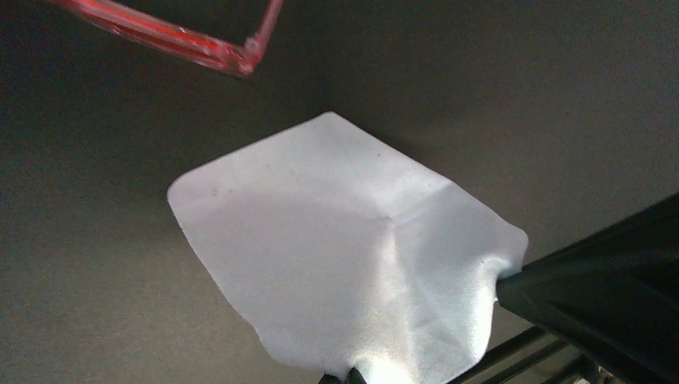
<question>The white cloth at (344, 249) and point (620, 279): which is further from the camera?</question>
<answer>The white cloth at (344, 249) is the more distant one.</answer>
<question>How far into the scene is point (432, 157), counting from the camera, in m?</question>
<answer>Somewhere near 0.20 metres.</answer>
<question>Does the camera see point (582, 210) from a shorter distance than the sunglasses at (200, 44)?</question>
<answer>No.</answer>
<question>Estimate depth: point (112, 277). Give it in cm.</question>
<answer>Close to 15 centimetres.</answer>
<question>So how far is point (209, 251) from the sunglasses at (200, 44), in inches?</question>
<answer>4 inches</answer>
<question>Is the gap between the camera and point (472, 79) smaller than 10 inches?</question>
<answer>Yes.</answer>
